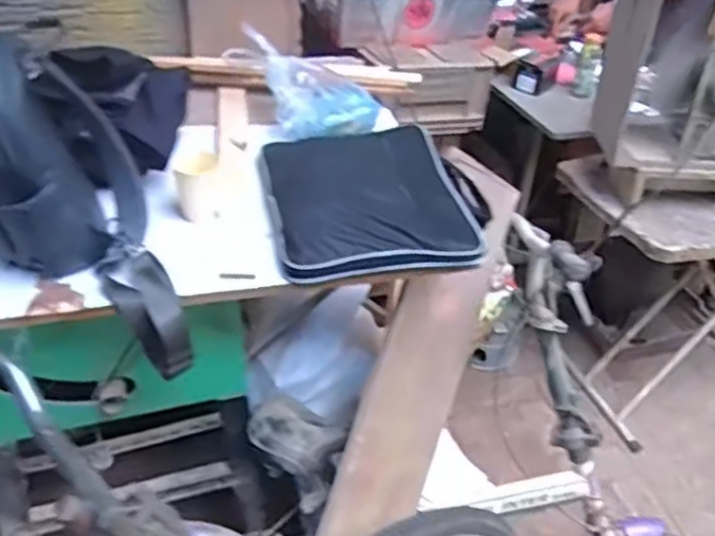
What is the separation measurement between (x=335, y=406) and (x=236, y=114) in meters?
0.600

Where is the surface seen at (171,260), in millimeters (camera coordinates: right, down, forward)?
(-263, -10, 1025)

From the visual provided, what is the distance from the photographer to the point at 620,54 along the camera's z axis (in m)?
1.665

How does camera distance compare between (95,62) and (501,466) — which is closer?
(95,62)

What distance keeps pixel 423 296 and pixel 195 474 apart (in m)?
0.558

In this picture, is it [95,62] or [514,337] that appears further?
[514,337]

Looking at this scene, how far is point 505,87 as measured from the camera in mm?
2108

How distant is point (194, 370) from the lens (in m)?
1.223

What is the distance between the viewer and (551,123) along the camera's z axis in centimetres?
202.0

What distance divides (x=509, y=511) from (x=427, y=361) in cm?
34.6

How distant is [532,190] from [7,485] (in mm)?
1619

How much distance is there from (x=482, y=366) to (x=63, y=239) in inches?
61.10

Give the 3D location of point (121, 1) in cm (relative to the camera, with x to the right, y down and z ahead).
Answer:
(-51.4, -58.2, 158.6)

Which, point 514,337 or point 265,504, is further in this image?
point 514,337

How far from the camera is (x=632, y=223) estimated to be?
1718 mm

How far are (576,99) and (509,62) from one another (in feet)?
0.755

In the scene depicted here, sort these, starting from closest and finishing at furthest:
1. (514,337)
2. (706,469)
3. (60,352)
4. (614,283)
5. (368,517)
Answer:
(60,352) → (368,517) → (706,469) → (514,337) → (614,283)

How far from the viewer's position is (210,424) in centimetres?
148.4

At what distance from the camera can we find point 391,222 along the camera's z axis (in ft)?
3.533

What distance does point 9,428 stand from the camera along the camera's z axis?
3.843 ft

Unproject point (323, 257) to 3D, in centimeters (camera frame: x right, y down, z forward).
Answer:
(-4.6, -1.5, 100.0)

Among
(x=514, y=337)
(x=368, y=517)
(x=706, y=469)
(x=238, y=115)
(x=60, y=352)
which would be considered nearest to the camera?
(x=60, y=352)

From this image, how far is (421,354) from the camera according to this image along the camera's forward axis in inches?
49.27
